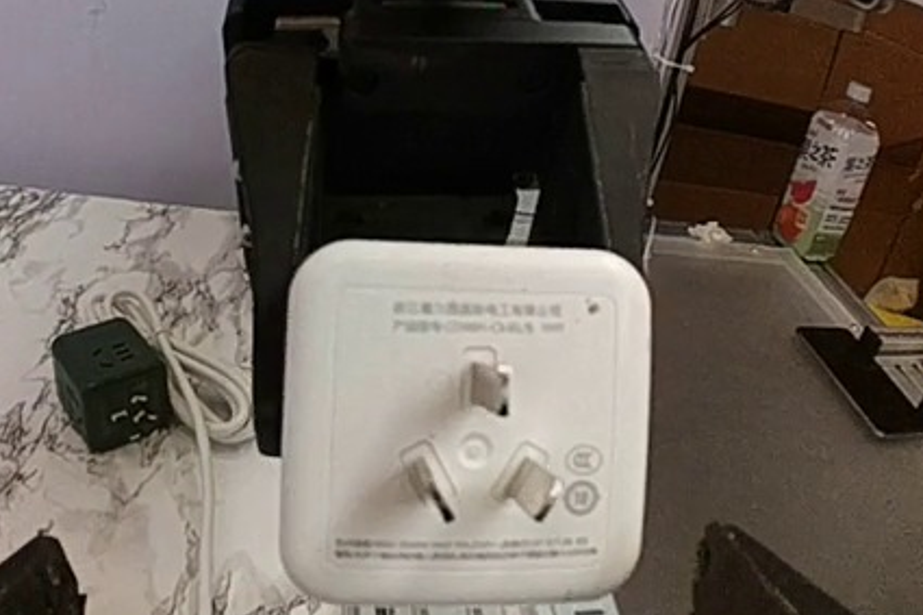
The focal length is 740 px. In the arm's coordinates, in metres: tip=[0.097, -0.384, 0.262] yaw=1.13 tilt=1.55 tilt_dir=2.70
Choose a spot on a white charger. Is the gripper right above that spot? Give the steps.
White charger: pixel (468, 387)
Where the gripper would land: (379, 606)
Error right in the picture ≈ 0.009 m
Error up in the picture ≈ 0.022 m
Picture right, in the arm's axes = (cos(yaw), sin(yaw)) = (cos(1.13), sin(1.13)) = (0.427, 0.904)
Picture up, in the arm's axes = (-sin(yaw), cos(yaw)) = (-0.904, 0.427)
Move = error right × picture right + error up × picture up = 0.009 × (0.427, 0.904) + 0.022 × (-0.904, 0.427) = (-0.016, 0.018) m
New position = tip + move = (0.097, -0.384) + (-0.016, 0.018) = (0.081, -0.366) m
Length of the move = √((-0.016)² + 0.018²) = 0.024 m
Lined up (within 0.02 m)? 0.024 ≥ 0.02, so no
